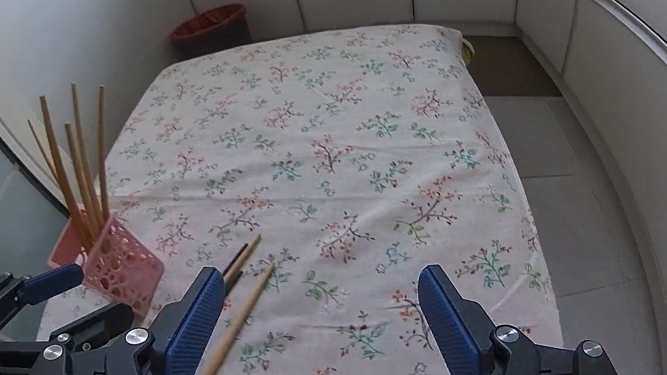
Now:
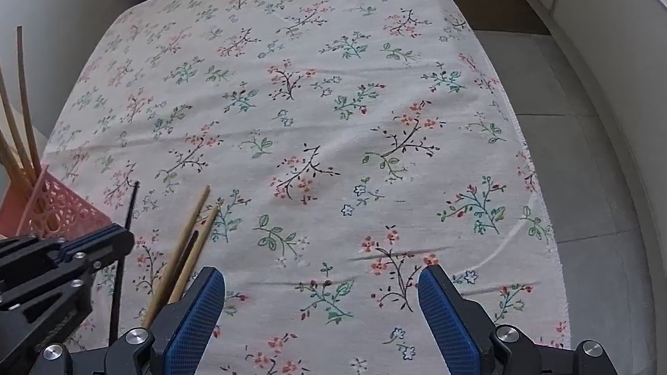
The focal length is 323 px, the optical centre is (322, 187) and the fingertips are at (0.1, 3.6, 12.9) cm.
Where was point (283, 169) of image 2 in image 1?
[327, 233]
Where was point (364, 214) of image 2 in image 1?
[395, 271]
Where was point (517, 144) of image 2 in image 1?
[522, 211]
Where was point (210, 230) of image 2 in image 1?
[265, 283]
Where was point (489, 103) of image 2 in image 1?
[500, 176]
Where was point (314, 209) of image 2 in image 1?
[353, 267]
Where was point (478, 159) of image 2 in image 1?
[489, 226]
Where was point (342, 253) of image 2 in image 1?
[376, 303]
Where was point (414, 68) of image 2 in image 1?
[437, 146]
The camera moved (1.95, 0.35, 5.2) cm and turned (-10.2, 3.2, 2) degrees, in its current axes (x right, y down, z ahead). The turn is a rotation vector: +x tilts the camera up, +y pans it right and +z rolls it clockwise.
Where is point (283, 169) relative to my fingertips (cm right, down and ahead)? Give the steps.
Same point in image 1: (327, 233)
Lens distortion: small
With the camera's turn undone = (327, 233) rotated by (10.2, -3.2, -2) degrees = (310, 175)
Disparity in x = 310 - 283 = 27 px
Pixels from centre = 310 - 322 = -12 px
Depth = (focal length * move right - pixels from centre * move ahead) / disparity = (323 * 1.95 - (-12) * 5.2) / 27 = (629.85 - (-62.4)) / 27 = 692.25 / 27 = 25.6 cm
Right of the camera = (x - centre x) * depth / focal length = (283 - 322) * 25.6 / 323 = -3.1 cm
Down from the camera = (y - centre y) * depth / focal length = (169 - 187) * 25.6 / 323 = -1.4 cm
From the fingertips = (right, down, depth) - fingertips = (-3.1, -1.4, 25.6) - (0.1, 3.6, 12.9) = (-3.2, -5.0, 12.7) cm
If I closed now, would that point be between the fingertips? no
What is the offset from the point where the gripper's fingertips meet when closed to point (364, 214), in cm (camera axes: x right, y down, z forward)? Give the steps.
Same point in image 1: (395, 271)
Lens distortion: too large to triangulate
Depth by eye: about 22.9 cm
Right of the camera = (x - centre x) * depth / focal length = (364 - 322) * 22.9 / 323 = 3.0 cm
Down from the camera = (y - centre y) * depth / focal length = (214 - 187) * 22.9 / 323 = 1.9 cm
From the fingertips = (right, down, depth) - fingertips = (3.0, 1.9, 22.9) - (0.1, 3.6, 12.9) = (2.9, -1.7, 10.0) cm
If I closed now, would that point be between the fingertips? no
